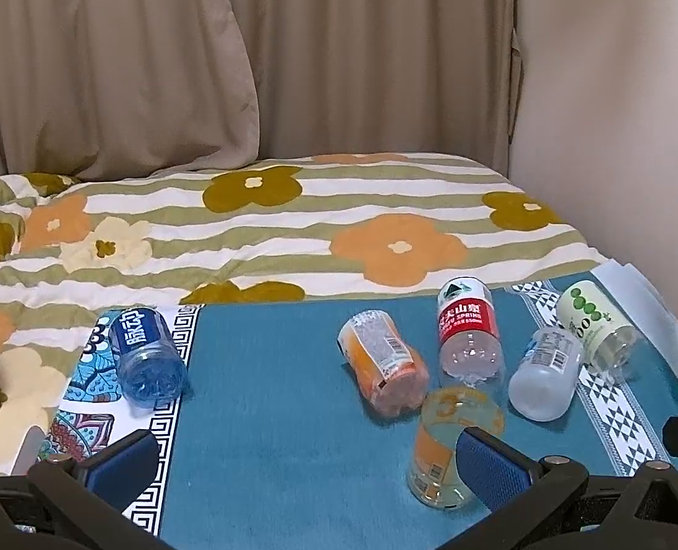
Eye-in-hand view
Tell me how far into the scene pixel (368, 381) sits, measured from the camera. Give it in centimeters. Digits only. 37.1
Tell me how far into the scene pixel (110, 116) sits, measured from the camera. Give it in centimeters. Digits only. 130.1
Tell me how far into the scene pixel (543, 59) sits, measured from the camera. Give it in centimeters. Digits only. 120.8
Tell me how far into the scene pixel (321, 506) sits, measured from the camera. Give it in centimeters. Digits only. 31.8
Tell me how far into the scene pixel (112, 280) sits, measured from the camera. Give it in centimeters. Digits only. 88.8
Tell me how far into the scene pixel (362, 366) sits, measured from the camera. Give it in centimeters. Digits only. 38.3
